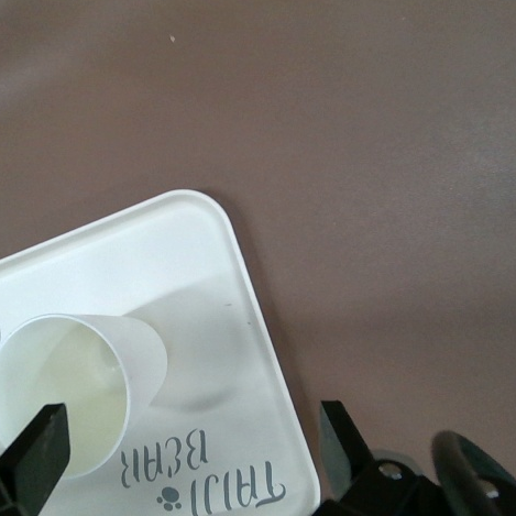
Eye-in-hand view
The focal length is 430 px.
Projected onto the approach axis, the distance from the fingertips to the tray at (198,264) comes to 114 millimetres.
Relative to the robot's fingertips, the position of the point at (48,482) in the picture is lower.
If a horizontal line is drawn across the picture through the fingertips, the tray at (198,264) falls above it.
